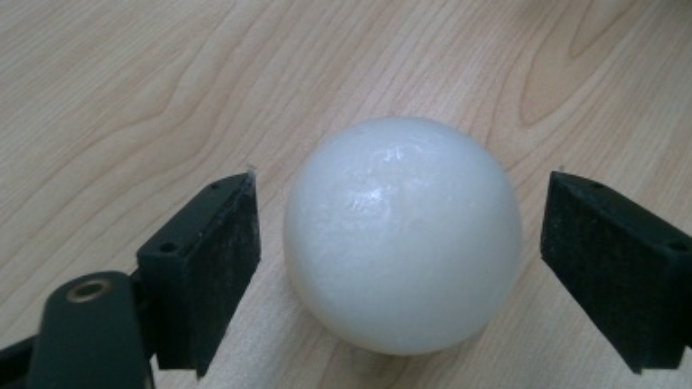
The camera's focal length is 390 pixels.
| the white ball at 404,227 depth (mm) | 99 |
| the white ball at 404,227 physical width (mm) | 62 |
